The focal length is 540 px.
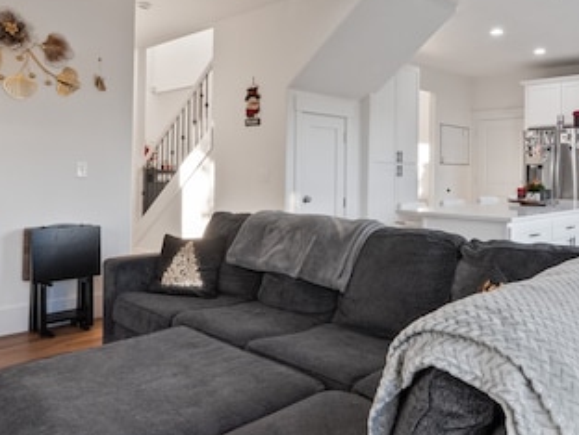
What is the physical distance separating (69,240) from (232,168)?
200 centimetres

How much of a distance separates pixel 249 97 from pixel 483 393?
4804 mm

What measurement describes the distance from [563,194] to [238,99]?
14.6 ft

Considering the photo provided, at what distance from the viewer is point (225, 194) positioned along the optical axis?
5.74m

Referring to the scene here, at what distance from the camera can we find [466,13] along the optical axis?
5.18 meters

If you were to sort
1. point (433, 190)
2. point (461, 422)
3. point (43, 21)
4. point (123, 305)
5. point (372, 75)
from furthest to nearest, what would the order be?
point (433, 190) → point (372, 75) → point (43, 21) → point (123, 305) → point (461, 422)

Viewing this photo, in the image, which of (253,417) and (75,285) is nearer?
(253,417)

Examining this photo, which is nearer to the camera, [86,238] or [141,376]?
[141,376]

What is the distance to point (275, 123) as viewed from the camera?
5.18 m

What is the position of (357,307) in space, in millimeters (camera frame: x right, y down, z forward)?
(313, 405, 2460)

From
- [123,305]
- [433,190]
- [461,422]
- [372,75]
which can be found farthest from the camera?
[433,190]

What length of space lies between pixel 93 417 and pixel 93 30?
11.8 ft

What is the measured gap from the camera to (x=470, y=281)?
210 cm

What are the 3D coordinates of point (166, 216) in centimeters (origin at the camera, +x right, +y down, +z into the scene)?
(-144, -2, 649)

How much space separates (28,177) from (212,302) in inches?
80.5

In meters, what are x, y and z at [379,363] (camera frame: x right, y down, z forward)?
(0.34, 0.54, 2.01)

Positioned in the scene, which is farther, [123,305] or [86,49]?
[86,49]

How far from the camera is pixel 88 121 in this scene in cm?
437

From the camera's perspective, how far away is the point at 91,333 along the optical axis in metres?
4.03

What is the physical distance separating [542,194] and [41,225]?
4.29m

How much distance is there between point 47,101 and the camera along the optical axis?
13.6 ft

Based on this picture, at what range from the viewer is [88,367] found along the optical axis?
1.96 meters

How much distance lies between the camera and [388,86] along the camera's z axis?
20.0 ft
